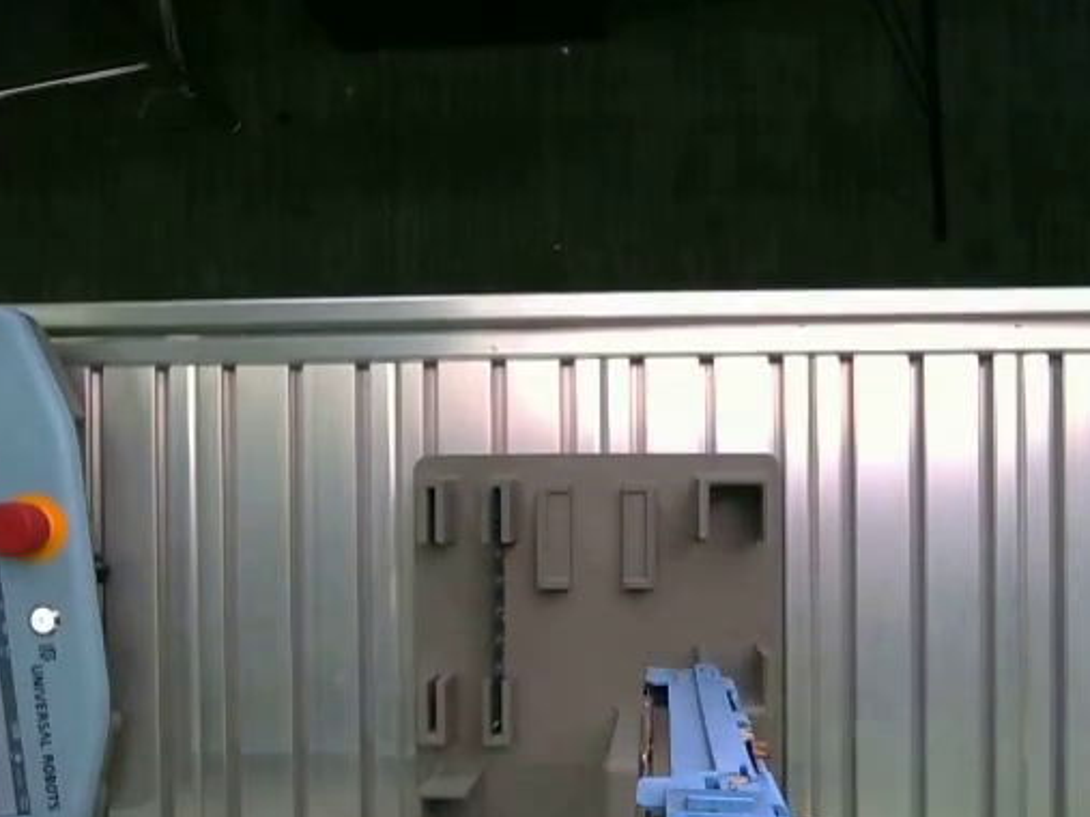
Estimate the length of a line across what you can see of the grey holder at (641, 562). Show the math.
Physical span ≈ 20.4 cm
Opposite edges: (418, 650), (781, 650)
Apparent span = 781 - 418 = 363 px
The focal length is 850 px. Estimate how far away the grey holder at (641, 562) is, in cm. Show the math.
Distance from the camera = focal length * physical span / apparent span = 850 * 20.4 / 363 = 47.8 cm
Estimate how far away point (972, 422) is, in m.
0.48
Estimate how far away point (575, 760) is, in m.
0.48
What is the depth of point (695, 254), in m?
1.29
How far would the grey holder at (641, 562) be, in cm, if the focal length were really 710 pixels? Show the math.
Distance from the camera = focal length * physical span / apparent span = 710 * 20.4 / 363 = 39.9 cm
